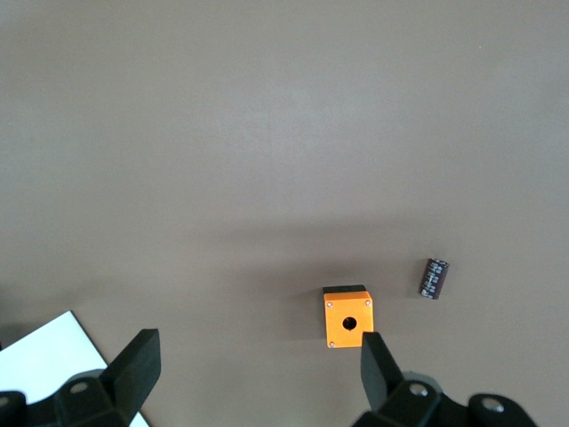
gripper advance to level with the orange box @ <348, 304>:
35.0 cm
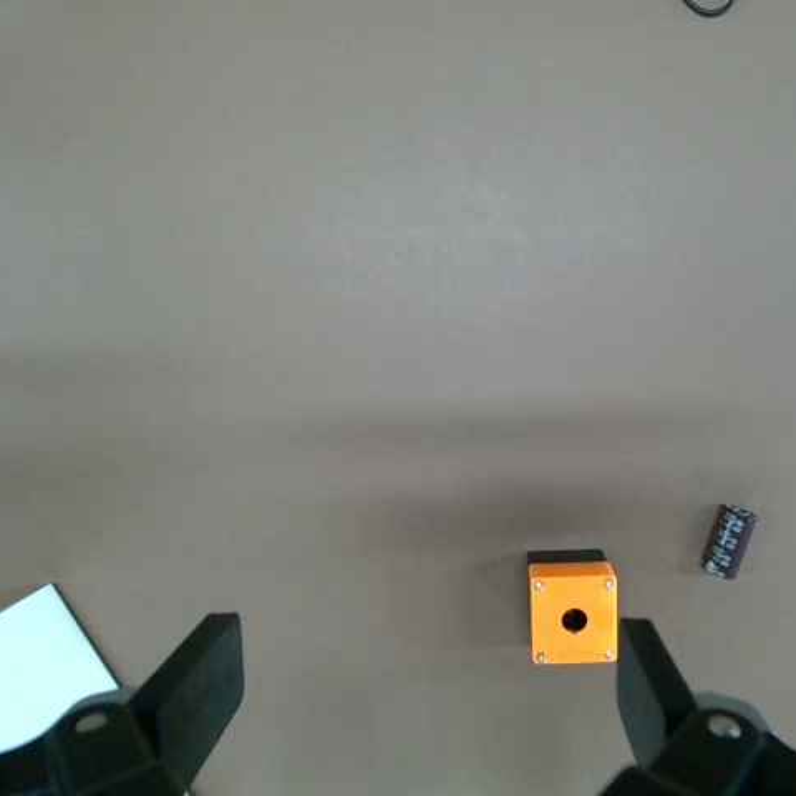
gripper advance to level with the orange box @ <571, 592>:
35.8 cm
